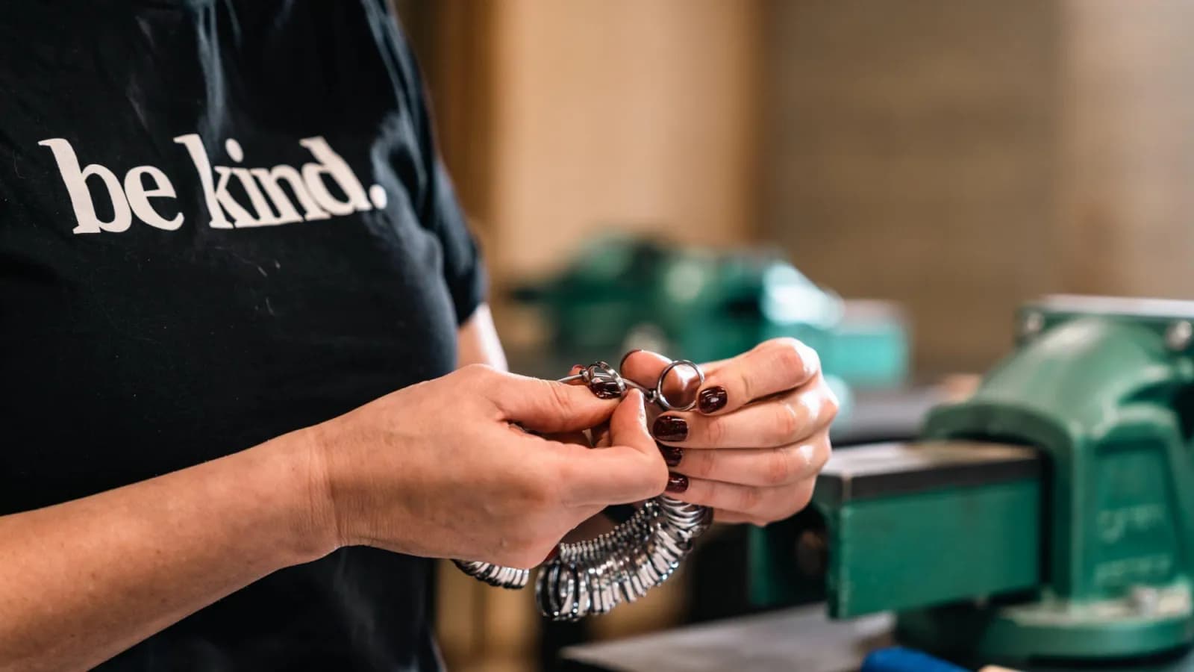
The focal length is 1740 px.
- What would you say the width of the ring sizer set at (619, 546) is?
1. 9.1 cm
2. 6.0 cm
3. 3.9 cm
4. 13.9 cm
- 1. 9.1 cm
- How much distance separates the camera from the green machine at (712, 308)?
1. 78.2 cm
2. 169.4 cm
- 2. 169.4 cm
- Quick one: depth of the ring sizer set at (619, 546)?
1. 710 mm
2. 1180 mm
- 1. 710 mm
